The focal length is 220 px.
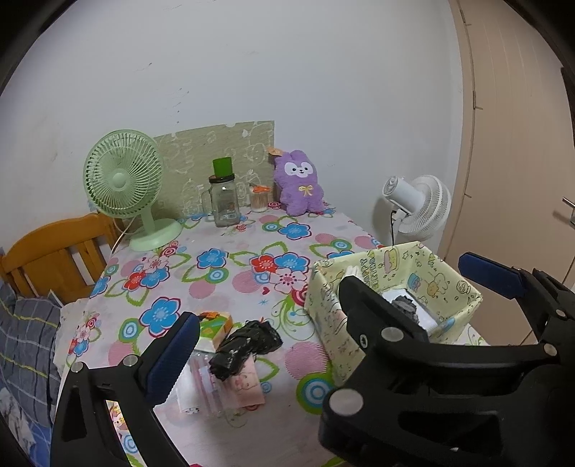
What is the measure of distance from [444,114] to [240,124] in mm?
1003

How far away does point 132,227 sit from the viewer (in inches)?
24.07

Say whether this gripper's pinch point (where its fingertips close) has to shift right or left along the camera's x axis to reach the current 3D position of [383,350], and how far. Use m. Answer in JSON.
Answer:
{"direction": "right", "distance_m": 0.027}

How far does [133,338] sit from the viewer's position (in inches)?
10.74

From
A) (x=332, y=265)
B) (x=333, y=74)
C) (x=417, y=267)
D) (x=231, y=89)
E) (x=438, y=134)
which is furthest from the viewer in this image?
(x=438, y=134)

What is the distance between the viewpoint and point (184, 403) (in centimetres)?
19.3

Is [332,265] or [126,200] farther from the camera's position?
[126,200]

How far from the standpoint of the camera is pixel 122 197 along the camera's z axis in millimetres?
381

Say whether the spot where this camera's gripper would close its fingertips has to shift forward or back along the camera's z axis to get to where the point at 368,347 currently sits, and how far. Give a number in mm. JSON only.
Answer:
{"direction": "back", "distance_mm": 64}

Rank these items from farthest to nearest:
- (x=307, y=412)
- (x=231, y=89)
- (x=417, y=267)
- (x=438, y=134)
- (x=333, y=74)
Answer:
1. (x=438, y=134)
2. (x=333, y=74)
3. (x=231, y=89)
4. (x=417, y=267)
5. (x=307, y=412)

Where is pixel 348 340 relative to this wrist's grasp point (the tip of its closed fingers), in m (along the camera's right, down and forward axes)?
(0.055, 0.048, 0.059)

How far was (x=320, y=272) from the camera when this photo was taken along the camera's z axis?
25.9 cm

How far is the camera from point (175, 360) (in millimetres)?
78

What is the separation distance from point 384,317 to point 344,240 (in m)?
0.460

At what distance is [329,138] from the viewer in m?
0.700

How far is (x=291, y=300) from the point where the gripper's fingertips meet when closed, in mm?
232

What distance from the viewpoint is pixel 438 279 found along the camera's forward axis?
274mm

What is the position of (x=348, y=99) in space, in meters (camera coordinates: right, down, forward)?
(0.211, -0.543, 0.639)

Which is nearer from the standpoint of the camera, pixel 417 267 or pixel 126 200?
pixel 417 267

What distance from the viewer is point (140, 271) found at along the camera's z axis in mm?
427

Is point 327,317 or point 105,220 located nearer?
point 327,317

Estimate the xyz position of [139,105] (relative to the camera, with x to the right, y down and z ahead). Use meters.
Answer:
(-0.451, -0.437, 0.438)

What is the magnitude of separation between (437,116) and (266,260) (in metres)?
1.079

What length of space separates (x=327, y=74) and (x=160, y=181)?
63.0 centimetres

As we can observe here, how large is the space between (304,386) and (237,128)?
26.61 inches

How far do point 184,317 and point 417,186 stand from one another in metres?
0.921

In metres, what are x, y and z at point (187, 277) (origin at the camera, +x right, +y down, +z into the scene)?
(-0.206, 0.053, 0.411)
